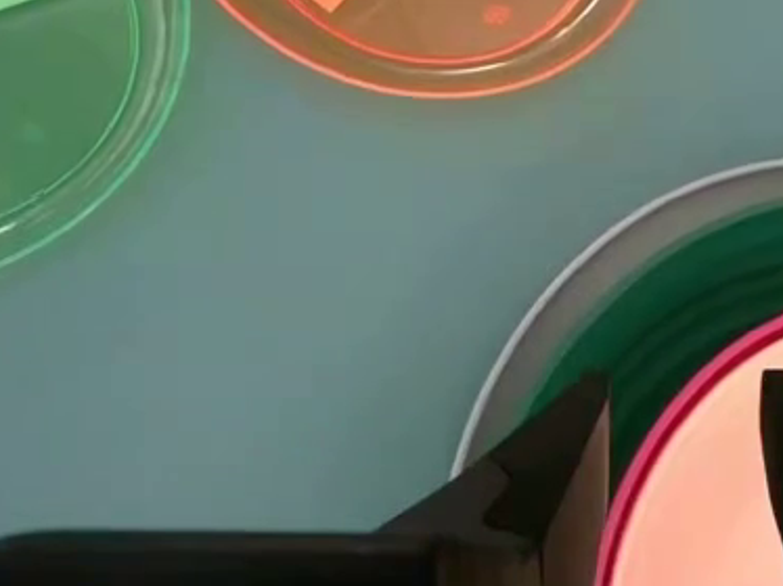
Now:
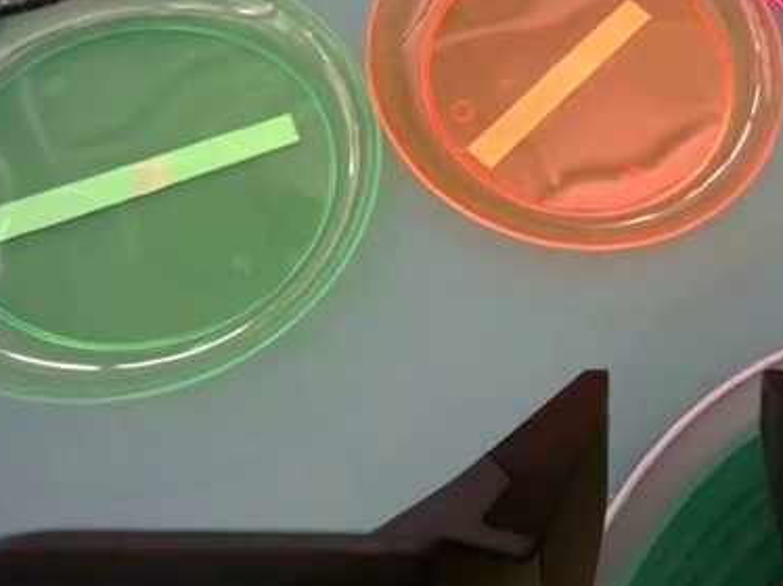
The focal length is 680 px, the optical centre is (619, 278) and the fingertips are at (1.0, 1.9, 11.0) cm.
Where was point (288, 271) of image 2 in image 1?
[93, 143]
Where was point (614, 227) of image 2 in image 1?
[477, 72]
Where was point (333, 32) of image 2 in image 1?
out of view
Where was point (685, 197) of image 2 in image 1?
[554, 37]
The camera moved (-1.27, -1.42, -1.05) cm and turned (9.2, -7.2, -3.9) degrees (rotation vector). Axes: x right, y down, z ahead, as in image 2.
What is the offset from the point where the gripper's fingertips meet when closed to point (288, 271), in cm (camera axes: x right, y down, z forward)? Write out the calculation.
Match in image 1: (93, 143)
Lens distortion: small
With the camera's turn undone = (93, 143) rotated by (-9.2, 7.2, 3.9) degrees = (233, 231)
Disparity in x = 233 - 288 = -55 px
Pixels from centre = 233 - 619 = -386 px
Depth = (focal length * move right - pixels from centre * move ahead) / disparity = (680 * (-1.27) - (-386) * (-1.05)) / (-55) = (-863.6 - 405.3) / (-55) = -1268.9 / (-55) = 23.1 cm
Right of the camera = (x - centre x) * depth / focal length = (288 - 619) * 23.1 / 680 = -11.2 cm
Down from the camera = (y - centre y) * depth / focal length = (271 - 278) * 23.1 / 680 = -0.2 cm
From the fingertips = (right, down, depth) - fingertips = (-11.2, -0.2, 23.1) - (1.0, 1.9, 11.0) = (-12.2, -2.1, 12.1) cm
Between the fingers? no
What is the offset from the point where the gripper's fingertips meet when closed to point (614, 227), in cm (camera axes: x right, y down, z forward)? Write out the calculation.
Match in image 1: (477, 72)
Lens distortion: small
With the camera's turn undone = (477, 72) rotated by (-9.2, 7.2, 3.9) degrees = (578, 183)
Disparity in y = 183 - 227 = -44 px
Pixels from centre = 183 - 278 = -95 px
Depth = (focal length * move down - pixels from centre * move ahead) / disparity = (680 * (-1.42) - (-95) * (-1.05)) / (-44) = (-965.6 - 99.75) / (-44) = -1065.35 / (-44) = 24.2 cm
Right of the camera = (x - centre x) * depth / focal length = (614 - 619) * 24.2 / 680 = -0.2 cm
Down from the camera = (y - centre y) * depth / focal length = (227 - 278) * 24.2 / 680 = -1.8 cm
From the fingertips = (right, down, depth) - fingertips = (-0.2, -1.8, 24.2) - (1.0, 1.9, 11.0) = (-1.2, -3.7, 13.2) cm
Between the fingers? no
